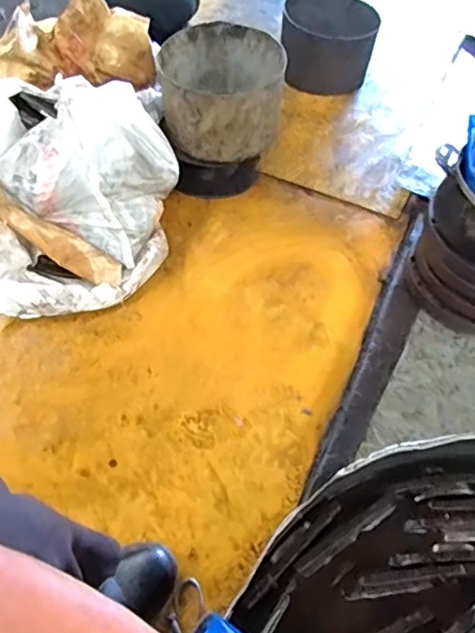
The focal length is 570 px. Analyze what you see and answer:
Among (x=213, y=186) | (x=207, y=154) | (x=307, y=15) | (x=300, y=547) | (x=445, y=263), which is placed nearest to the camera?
(x=300, y=547)

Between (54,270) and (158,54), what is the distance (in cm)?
55.0

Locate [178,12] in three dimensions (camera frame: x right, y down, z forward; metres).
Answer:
(-0.161, -0.822, 1.511)

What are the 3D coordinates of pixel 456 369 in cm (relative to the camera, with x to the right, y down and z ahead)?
(42.2, 10.1, 110.9)

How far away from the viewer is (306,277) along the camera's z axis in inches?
49.22

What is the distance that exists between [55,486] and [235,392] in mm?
348

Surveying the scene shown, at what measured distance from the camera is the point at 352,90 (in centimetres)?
167.6

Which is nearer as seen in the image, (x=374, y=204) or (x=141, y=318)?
(x=141, y=318)

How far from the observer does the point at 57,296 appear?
3.668 feet

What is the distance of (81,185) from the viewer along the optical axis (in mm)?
1115

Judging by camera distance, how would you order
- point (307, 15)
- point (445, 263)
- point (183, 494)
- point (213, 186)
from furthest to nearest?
point (307, 15), point (213, 186), point (445, 263), point (183, 494)

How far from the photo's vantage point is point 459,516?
0.577m

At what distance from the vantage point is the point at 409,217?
4.500ft

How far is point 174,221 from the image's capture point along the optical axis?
132.7cm

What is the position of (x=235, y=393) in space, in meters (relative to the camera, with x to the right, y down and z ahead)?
(-0.005, 0.143, 1.063)

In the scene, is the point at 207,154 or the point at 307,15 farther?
the point at 307,15

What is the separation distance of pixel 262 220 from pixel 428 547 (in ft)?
2.970

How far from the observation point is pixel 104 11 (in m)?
1.228

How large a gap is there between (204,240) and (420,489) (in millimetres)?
835

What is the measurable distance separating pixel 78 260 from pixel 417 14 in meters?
1.600

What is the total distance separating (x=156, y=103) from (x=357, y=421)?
869mm

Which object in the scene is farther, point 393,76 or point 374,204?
point 393,76

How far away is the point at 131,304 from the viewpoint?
1172mm
